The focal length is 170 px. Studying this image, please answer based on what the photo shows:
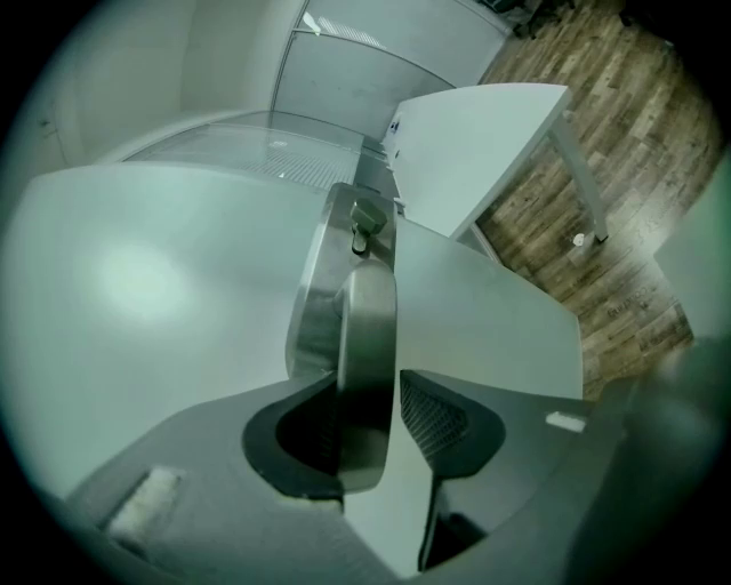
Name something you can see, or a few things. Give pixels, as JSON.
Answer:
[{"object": "frosted door", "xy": [150, 286]}, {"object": "handle", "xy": [369, 342]}]

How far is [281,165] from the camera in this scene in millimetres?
657

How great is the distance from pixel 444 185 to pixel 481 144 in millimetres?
163

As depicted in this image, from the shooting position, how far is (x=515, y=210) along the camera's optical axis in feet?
2.708

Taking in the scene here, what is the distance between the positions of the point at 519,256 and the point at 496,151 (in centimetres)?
78.4

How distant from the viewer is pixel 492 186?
29.7cm

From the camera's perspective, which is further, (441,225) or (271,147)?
(271,147)

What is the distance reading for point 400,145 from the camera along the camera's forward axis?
3.313 feet

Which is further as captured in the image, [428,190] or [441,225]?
[428,190]

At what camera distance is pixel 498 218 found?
94.7cm

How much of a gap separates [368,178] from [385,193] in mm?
135

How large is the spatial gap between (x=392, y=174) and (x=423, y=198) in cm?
55.4

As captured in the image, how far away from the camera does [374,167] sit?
0.909 m

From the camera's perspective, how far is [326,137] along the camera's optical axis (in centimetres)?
112.9

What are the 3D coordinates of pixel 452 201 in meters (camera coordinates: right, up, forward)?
(0.236, 0.242, 0.416)

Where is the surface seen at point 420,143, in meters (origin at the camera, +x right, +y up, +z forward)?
(0.272, 0.738, 0.695)

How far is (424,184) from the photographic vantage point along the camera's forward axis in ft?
1.925
